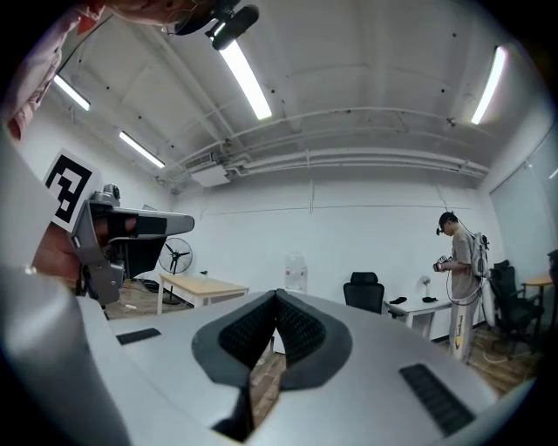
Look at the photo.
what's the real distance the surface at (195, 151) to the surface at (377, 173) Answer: ~3.78 meters
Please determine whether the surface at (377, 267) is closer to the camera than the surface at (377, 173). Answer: Yes
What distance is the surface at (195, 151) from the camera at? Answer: ~2.49 meters
